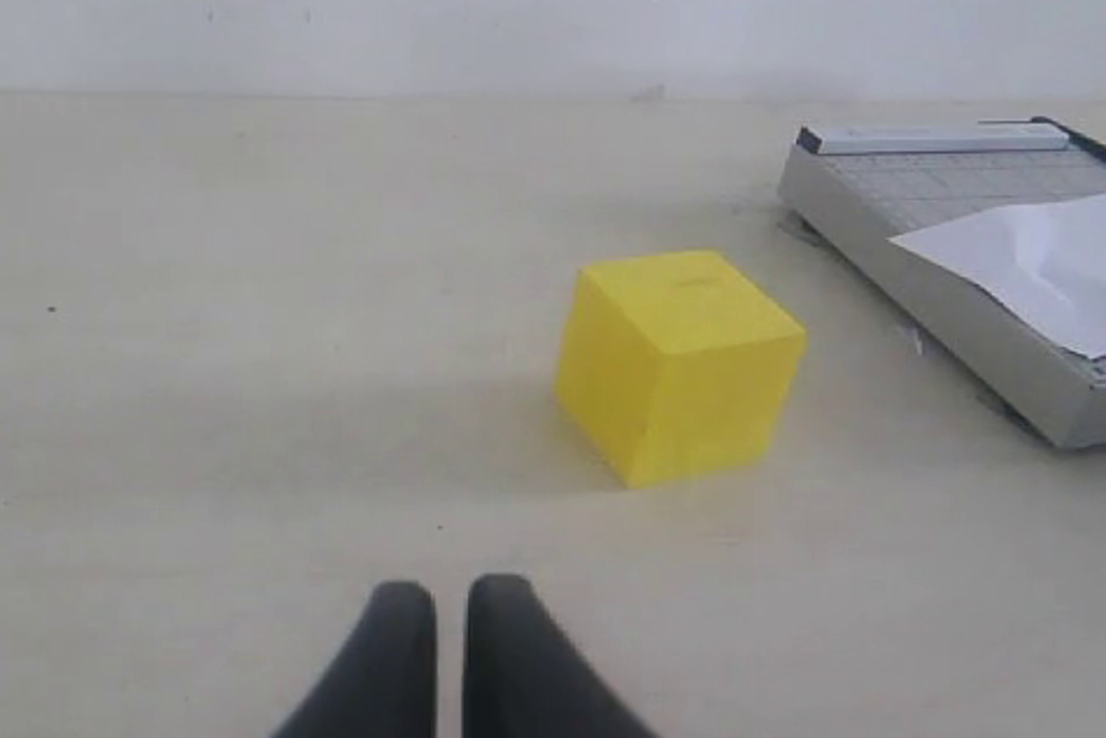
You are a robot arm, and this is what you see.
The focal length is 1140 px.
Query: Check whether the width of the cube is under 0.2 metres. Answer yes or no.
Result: yes
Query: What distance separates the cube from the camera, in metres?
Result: Close to 0.374 metres.
